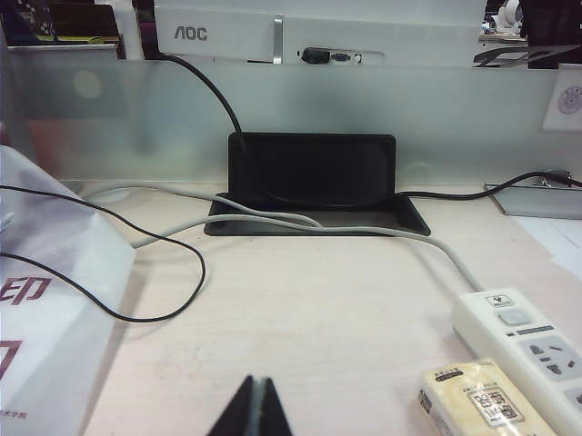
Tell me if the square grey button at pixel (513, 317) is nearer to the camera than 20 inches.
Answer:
Yes
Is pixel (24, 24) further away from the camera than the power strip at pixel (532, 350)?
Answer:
Yes
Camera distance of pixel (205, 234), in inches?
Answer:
18.4 inches or so.
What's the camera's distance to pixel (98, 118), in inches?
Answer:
It's 21.6 inches away.
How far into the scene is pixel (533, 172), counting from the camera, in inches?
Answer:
It's about 24.0 inches away.
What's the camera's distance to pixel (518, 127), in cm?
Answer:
57.5 centimeters, roughly.
